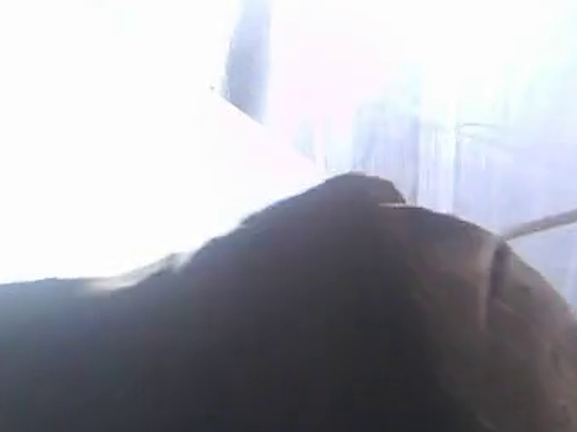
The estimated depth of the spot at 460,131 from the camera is 74.4 cm.
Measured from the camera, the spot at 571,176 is 65.4 cm away.
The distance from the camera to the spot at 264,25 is 98.0 cm.
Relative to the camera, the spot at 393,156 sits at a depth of 83.6 cm.
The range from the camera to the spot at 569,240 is 67.6 cm.
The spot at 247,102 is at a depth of 106.6 cm.
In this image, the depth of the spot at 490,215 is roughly 74.3 cm.
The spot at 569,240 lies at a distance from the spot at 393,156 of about 21.6 cm.
